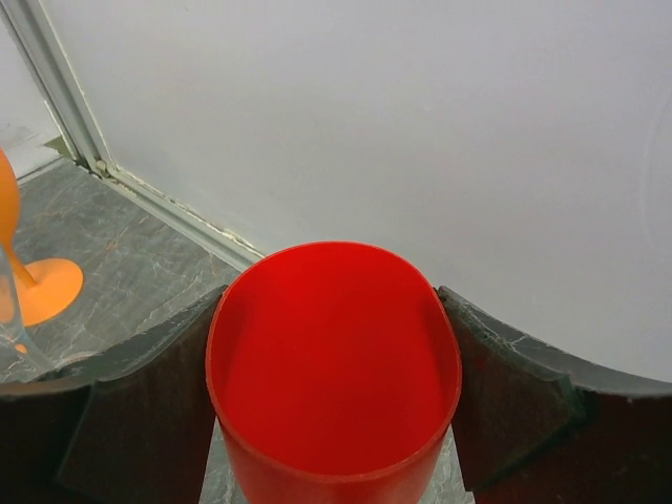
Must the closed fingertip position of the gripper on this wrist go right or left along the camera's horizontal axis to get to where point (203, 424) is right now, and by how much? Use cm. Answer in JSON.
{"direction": "left", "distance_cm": 3.6}

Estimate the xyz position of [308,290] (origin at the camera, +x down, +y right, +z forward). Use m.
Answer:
(0.013, -0.010, 0.149)

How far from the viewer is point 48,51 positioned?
1.426 ft

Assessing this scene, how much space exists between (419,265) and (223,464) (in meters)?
0.19

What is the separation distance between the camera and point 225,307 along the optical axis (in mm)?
129

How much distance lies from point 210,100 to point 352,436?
283mm

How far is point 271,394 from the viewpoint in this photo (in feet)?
0.50

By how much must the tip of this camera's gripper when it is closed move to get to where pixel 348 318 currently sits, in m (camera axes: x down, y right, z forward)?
(0.008, 0.006, 0.004)

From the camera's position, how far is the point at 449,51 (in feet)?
0.65

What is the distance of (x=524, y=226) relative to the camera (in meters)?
0.23

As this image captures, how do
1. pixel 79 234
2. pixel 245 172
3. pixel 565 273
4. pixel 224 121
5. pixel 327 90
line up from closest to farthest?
pixel 565 273, pixel 327 90, pixel 224 121, pixel 245 172, pixel 79 234

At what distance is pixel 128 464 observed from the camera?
0.246 ft

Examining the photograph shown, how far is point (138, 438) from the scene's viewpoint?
78 mm

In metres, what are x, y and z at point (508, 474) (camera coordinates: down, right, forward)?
(0.047, 0.036, 0.086)

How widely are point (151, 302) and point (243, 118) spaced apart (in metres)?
0.17

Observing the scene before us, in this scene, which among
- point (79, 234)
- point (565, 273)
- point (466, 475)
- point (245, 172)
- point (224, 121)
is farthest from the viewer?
point (79, 234)

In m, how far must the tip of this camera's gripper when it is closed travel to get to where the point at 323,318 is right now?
0.009

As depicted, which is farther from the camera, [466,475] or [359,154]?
[359,154]

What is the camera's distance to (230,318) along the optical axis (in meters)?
0.13

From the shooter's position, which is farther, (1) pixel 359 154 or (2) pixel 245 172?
(2) pixel 245 172

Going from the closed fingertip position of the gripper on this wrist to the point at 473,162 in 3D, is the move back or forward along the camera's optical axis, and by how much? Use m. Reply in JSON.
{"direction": "forward", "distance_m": 0.075}

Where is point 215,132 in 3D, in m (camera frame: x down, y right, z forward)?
(-0.105, -0.105, 0.356)

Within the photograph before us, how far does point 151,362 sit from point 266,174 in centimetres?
27.9

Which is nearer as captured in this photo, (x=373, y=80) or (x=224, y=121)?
(x=373, y=80)

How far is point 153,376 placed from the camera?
8.4 cm

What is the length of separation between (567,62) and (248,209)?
294 mm

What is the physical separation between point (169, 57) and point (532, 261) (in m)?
0.32
